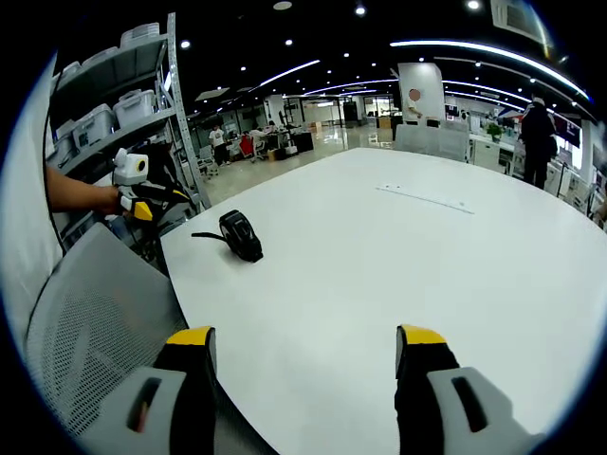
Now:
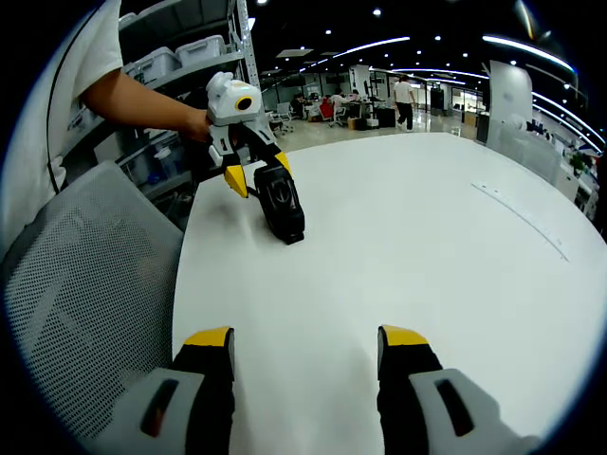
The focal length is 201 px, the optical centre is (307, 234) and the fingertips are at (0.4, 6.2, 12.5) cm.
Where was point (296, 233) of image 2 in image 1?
[258, 253]
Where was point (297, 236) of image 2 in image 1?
[259, 255]
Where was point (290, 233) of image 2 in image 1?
[254, 254]
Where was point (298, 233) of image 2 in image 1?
[259, 253]
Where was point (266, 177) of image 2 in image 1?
[229, 221]
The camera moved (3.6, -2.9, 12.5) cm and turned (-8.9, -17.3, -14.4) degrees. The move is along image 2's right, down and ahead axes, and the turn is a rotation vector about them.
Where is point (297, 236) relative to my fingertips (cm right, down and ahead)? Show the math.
Match in image 1: (259, 255)
Lens distortion: small
Corrected for the turn = (259, 255) rotated by (8.9, 17.3, 14.4) degrees = (320, 219)
Parallax in x = 320 - 297 = 23 px
Pixels from centre = 320 - 307 = 13 px
Depth = (focal length * move right - pixels from centre * move ahead) / parallax = (201 * 3.6 - 13 * 12.5) / 23 = (723.6 - 162.5) / 23 = 561.1 / 23 = 24.4 cm
Right of the camera = (x - centre x) * depth / focal length = (297 - 307) * 24.4 / 201 = -1.2 cm
Down from the camera = (y - centre y) * depth / focal length = (236 - 234) * 24.4 / 201 = 0.2 cm
Offset = (right, down, depth) - fingertips = (-1.2, 0.2, 24.4) - (0.4, 6.2, 12.5) = (-1.6, -6.0, 11.9) cm
Would the fingertips close on that exact spot? no
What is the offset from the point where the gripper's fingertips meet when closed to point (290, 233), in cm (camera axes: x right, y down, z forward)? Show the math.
Match in image 1: (254, 254)
Lens distortion: too large to triangulate
Depth by eye ≈ 24.8 cm
Right of the camera = (x - centre x) * depth / focal length = (290 - 307) * 24.8 / 201 = -2.1 cm
Down from the camera = (y - centre y) * depth / focal length = (233 - 234) * 24.8 / 201 = -0.1 cm
Offset = (right, down, depth) - fingertips = (-2.1, -0.1, 24.8) - (0.4, 6.2, 12.5) = (-2.5, -6.3, 12.3) cm
Would the fingertips close on that exact spot? no
